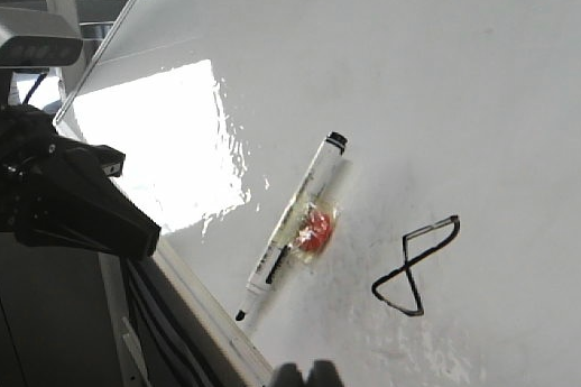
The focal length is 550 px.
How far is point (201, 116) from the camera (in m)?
0.553
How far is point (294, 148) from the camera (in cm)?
42.4
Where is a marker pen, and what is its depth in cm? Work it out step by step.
Position in the image: (317, 177)
Edges: (239, 320), (340, 135)
Span in pixels = √((340 - 239)² + (320 - 135)²) = 211 px
Real span ≈ 13.7 cm
Depth = focal length × real span / span in pixels = 550 × 13.7 / 211 = 35.7 cm
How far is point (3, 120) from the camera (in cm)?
31.5
